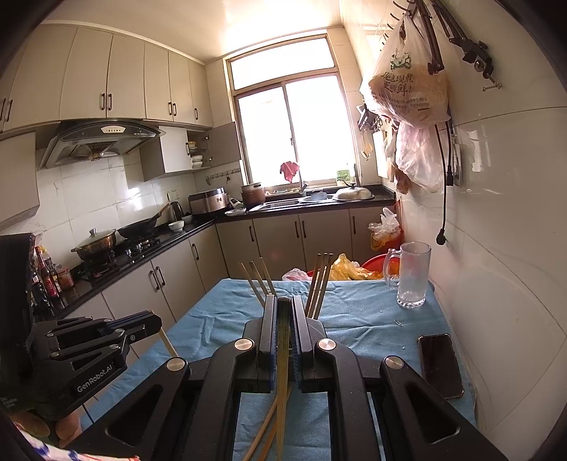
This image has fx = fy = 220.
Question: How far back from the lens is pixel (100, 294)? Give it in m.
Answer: 0.783 m.

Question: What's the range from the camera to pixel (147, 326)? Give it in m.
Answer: 0.162 m.

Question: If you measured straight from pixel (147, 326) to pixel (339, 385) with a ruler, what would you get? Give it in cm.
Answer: 17.5 cm.

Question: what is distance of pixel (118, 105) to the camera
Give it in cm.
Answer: 92.5 cm.

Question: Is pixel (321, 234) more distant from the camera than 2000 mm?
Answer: Nope.

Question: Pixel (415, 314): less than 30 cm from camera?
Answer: Nope.

